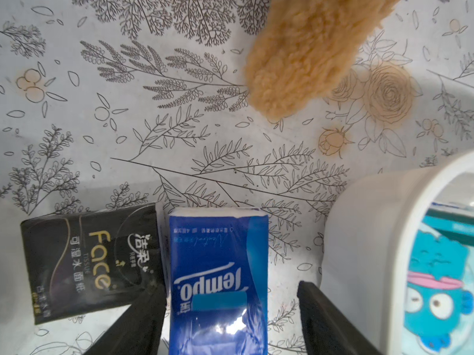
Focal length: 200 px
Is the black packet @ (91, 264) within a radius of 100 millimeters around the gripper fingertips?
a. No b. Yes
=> b
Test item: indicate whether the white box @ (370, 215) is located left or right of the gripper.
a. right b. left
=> a
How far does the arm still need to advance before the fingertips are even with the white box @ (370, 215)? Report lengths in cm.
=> 1.2 centimeters.
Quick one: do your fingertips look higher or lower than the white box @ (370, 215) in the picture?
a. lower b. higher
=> a
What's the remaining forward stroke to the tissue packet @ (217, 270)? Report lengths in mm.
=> 7 millimeters.
